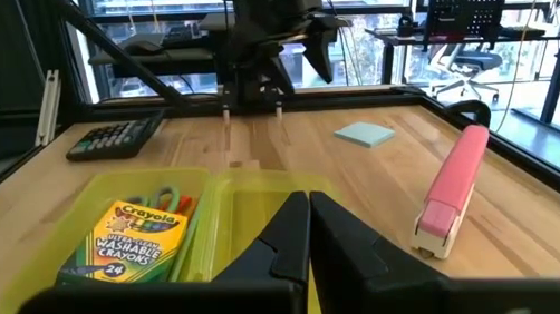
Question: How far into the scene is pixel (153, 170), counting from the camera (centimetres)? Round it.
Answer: 44

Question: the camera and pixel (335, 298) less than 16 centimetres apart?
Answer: Yep.

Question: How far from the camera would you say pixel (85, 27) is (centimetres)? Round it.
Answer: 65

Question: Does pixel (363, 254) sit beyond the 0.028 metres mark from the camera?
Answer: Yep.

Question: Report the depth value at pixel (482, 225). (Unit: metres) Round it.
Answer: 0.40

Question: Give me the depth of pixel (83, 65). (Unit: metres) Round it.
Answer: 0.74

